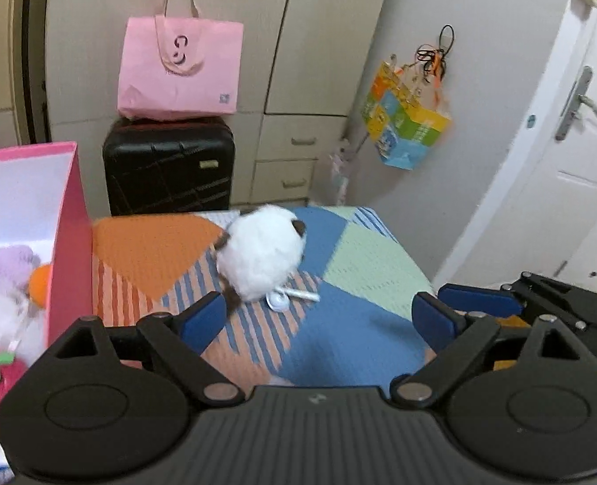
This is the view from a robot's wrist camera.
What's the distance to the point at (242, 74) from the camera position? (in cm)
I'd say 89.9 centimeters.
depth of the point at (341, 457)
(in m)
Its depth is about 0.043 meters.
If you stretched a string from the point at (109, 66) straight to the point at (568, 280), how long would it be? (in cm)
About 203.4 centimeters, straight-line.
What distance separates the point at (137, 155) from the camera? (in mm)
Roughly 717 millimeters from the viewpoint.
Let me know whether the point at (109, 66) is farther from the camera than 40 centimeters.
Yes
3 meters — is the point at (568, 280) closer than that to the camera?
Yes
